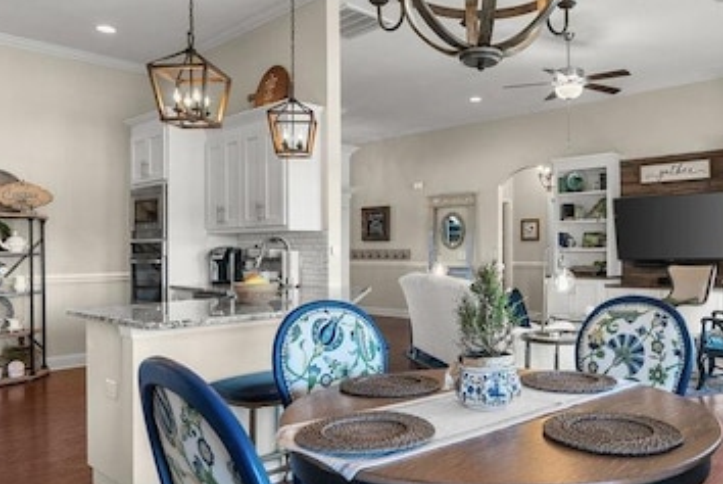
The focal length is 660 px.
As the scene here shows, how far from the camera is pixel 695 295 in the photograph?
641 centimetres

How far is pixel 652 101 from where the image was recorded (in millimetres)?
7422

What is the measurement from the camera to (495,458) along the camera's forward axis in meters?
1.43

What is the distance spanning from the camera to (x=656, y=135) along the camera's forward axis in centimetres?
740

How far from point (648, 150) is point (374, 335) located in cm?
605

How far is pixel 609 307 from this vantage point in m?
2.59

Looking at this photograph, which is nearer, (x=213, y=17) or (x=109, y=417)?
(x=109, y=417)

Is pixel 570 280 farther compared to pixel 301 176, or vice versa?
pixel 570 280

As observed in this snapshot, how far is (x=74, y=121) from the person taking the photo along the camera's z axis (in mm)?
6771

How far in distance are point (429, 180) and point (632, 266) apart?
3.81m

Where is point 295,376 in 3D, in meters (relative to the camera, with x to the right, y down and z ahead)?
(-0.23, 0.49, 2.49)

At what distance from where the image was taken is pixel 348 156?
12.0 metres

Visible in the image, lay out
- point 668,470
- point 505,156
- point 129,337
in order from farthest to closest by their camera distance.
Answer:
point 505,156
point 129,337
point 668,470

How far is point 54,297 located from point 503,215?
6025 mm

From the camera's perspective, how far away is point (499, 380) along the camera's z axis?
1803mm

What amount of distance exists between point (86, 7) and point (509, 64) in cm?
382

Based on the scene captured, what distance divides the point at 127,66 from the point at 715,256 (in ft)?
21.0

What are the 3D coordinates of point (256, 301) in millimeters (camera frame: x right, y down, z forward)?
(-558, 327, 3801)

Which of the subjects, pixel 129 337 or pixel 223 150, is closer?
pixel 129 337

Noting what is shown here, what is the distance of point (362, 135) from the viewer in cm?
1117

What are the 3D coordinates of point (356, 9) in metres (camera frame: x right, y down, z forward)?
(-0.02, -1.78, 5.13)

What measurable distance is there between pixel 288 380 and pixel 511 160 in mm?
7296

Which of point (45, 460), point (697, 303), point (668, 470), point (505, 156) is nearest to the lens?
point (668, 470)
